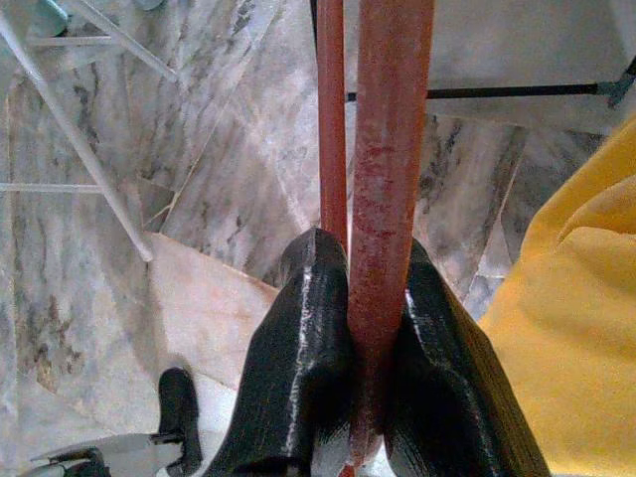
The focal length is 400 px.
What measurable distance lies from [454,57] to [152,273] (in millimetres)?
743

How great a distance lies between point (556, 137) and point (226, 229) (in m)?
0.650

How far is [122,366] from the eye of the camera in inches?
30.73

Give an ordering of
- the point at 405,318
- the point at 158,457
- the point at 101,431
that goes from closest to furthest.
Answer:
the point at 405,318
the point at 158,457
the point at 101,431

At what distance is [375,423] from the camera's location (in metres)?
0.070

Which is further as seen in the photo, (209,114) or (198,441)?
(209,114)

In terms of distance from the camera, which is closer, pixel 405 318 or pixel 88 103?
pixel 405 318

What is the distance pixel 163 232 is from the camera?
0.817 meters

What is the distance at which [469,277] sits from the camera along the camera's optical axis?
716 mm

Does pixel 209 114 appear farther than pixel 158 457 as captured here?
Yes

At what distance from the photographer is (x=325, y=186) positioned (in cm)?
12.2

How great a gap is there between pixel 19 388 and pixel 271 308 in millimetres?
991

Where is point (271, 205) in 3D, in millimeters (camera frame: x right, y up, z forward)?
(-94, 59, 793)

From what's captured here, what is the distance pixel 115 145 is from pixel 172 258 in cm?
29.1

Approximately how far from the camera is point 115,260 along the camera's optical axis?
821 millimetres

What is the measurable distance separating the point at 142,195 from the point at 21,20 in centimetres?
38.1

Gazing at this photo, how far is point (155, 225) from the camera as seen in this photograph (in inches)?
32.39

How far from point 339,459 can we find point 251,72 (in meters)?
0.895

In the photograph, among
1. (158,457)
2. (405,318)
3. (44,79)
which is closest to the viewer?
(405,318)

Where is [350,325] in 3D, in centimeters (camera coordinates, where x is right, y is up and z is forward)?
(0.5, -1.4, 6.2)

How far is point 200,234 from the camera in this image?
0.804 metres

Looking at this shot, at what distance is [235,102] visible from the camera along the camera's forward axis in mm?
850

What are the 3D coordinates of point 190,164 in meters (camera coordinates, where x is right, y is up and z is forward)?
(-0.269, 0.148, 0.837)
